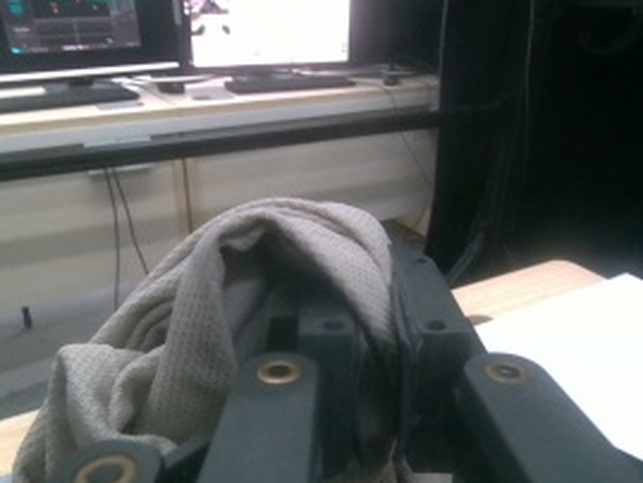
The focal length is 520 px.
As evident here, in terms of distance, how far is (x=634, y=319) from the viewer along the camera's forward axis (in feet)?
2.014

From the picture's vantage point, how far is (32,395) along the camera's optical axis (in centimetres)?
135.2

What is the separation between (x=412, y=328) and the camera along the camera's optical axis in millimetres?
78

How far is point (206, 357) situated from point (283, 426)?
0.030 m

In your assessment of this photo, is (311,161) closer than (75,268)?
No

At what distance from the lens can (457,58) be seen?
142.4 cm

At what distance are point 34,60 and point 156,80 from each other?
35.4 cm

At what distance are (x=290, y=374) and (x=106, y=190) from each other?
1399 mm

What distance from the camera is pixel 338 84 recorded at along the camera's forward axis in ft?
5.659

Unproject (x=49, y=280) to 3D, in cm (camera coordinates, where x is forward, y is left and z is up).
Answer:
(134.7, 72.1, -10.4)

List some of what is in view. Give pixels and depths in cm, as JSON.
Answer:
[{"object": "cloth", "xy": [201, 319], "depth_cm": 8.6}, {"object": "keyboard", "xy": [51, 94], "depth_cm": 145.6}]

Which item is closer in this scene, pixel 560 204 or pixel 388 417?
pixel 388 417

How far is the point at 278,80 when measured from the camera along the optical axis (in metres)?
1.733

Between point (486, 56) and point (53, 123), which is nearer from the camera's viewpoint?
point (53, 123)

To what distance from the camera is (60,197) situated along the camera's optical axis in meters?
1.292

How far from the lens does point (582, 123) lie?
4.679 feet

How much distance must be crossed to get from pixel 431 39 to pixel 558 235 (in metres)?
0.876

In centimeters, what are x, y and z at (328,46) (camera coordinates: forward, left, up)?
(184.1, -2.4, 68.6)
